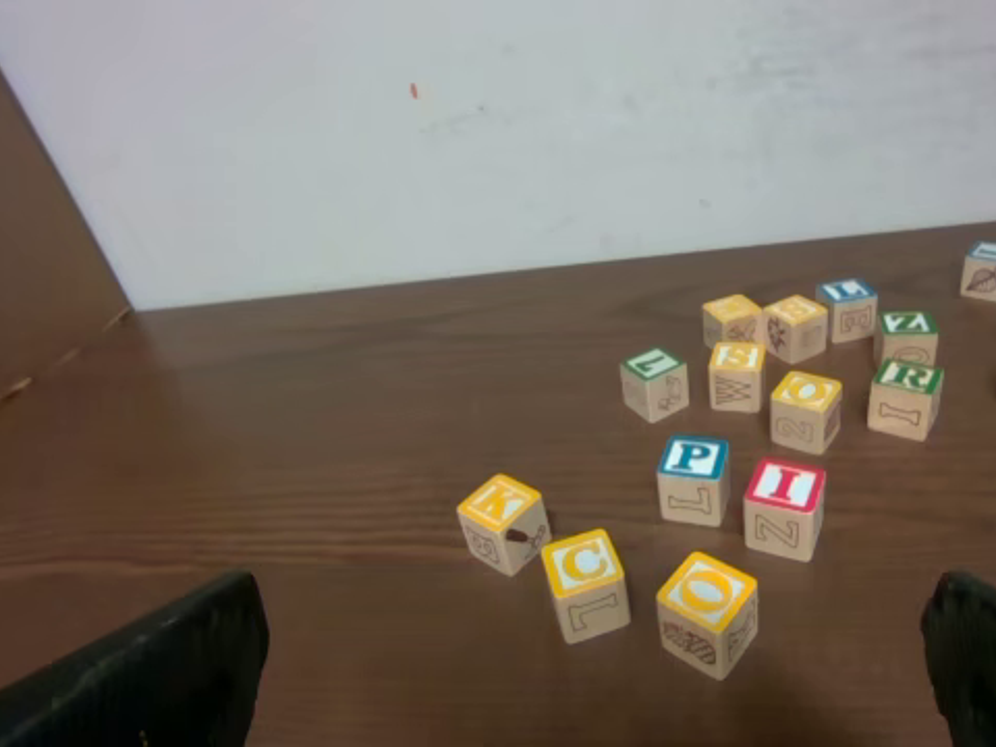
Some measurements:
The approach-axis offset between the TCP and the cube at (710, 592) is 5 inches.
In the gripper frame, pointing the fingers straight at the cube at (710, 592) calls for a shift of 2 inches to the right and 5 inches down.
